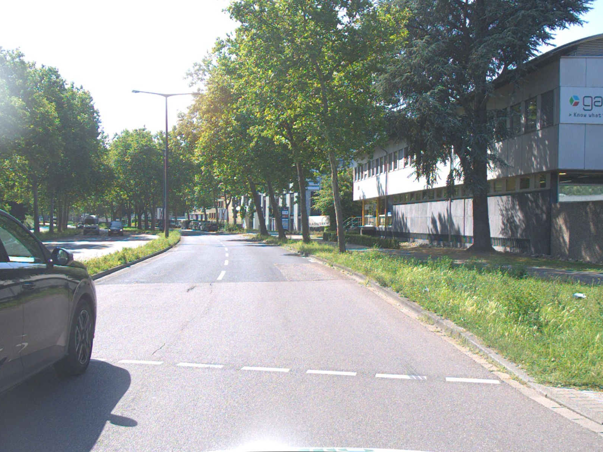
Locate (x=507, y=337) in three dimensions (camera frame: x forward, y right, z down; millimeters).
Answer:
(7139, 2403, 1237)

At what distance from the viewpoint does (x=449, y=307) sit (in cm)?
903

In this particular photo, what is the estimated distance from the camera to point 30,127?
1841 inches

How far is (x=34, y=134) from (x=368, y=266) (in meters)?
38.8

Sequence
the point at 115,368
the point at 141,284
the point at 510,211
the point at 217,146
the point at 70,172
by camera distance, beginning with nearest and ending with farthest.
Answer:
the point at 115,368
the point at 141,284
the point at 510,211
the point at 217,146
the point at 70,172

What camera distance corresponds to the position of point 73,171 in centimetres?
6403

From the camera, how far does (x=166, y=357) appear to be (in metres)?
6.81

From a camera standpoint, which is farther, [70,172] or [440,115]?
[70,172]

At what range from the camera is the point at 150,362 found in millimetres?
6615

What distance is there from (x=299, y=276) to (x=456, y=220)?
25.0 meters

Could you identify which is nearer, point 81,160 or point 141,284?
point 141,284

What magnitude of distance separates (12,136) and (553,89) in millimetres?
37651

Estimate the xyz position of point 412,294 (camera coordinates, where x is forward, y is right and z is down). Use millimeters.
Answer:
(11006, 2006, 1181)

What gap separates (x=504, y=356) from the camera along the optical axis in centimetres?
666

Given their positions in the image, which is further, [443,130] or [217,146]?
[217,146]

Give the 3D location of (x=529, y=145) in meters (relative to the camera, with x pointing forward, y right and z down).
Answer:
(29.21, 10.91, -3.65)

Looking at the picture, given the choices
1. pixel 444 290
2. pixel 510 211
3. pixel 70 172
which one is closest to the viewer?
pixel 444 290

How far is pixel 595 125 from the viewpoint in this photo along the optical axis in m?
26.7

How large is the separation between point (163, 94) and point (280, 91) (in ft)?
81.8

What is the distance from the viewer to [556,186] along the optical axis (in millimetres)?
28376

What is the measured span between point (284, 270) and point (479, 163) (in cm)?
1234

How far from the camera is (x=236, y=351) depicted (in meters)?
7.18

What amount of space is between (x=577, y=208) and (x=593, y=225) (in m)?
1.29
